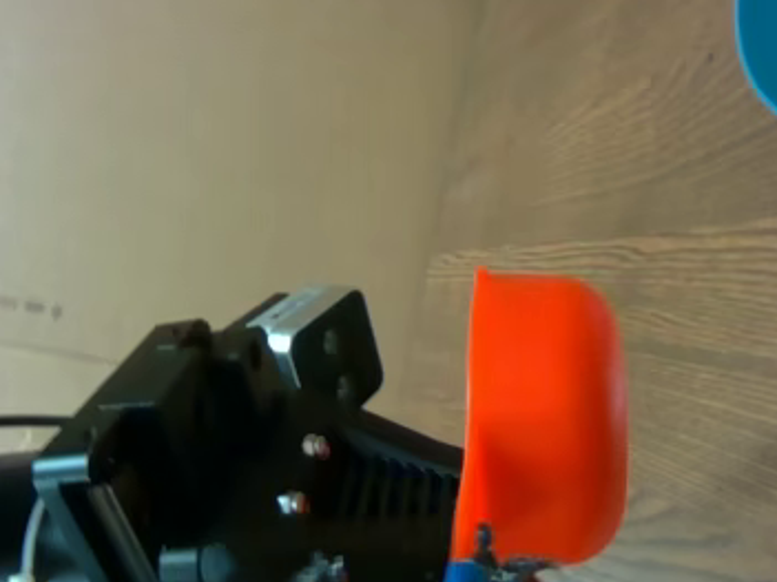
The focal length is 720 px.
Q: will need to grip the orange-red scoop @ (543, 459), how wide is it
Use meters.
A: Roughly 0.033 m.
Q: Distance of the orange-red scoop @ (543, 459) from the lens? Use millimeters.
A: Roughly 139 mm.
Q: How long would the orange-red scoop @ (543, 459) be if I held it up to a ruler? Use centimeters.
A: Roughly 5.8 cm.
